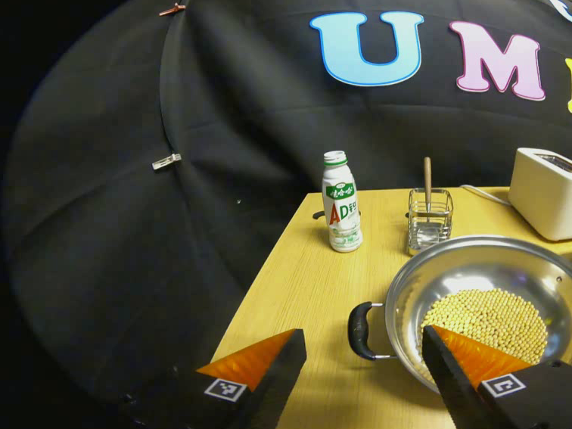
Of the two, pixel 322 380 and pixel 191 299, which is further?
pixel 191 299

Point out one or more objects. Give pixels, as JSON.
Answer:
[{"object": "worktop", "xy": [322, 413]}]

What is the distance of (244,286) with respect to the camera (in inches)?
34.72

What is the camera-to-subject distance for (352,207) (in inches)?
15.30

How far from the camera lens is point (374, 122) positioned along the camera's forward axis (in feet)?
2.08

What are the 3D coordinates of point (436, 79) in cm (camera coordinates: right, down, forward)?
(39.0, -46.1, 51.1)

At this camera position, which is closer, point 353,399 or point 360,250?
point 353,399

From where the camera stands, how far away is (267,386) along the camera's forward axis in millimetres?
79

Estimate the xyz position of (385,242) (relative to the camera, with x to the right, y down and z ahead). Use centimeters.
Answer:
(18.4, 6.0, 43.0)

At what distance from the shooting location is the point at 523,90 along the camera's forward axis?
0.40 meters

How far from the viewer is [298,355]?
0.413 feet

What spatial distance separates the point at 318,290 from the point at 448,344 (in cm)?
27.3

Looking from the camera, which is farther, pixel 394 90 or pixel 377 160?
pixel 377 160

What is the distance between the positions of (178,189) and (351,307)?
0.63m

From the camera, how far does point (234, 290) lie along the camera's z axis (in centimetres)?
84.9

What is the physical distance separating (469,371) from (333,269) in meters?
0.34

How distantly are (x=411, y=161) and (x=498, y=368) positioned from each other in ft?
2.39

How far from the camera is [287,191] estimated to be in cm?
76.8
